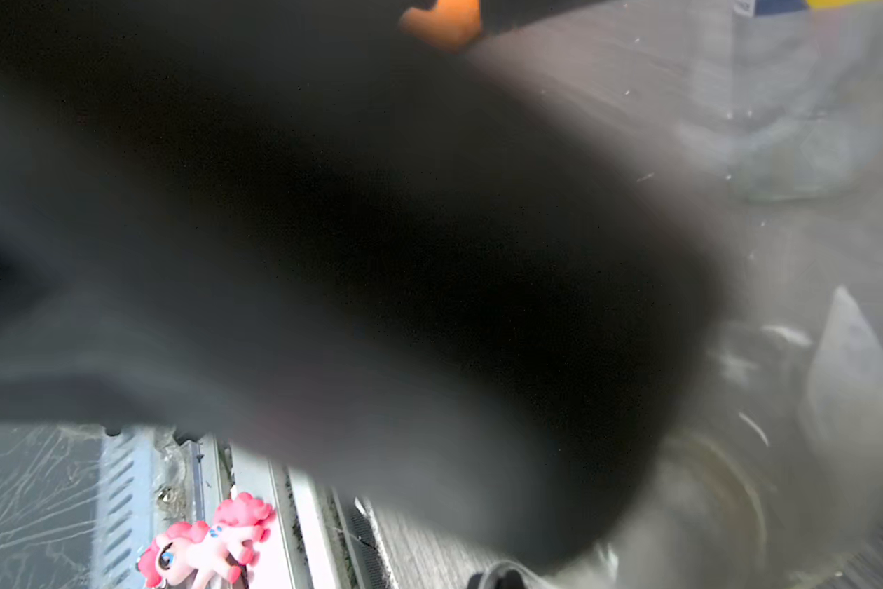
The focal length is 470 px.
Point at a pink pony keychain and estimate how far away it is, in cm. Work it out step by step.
Position in the image: (209, 547)
Edges: (195, 522), (232, 583)
Size in the image = √((232 − 195)² + (583 − 522)²) = 71 px
True size ≈ 3.3 cm
Distance = focal length × true size ÷ size in the image = 470 × 3.3 ÷ 71 = 21.8 cm
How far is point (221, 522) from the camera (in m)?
0.220
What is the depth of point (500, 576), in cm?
9.0
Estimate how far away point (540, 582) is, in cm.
16.4
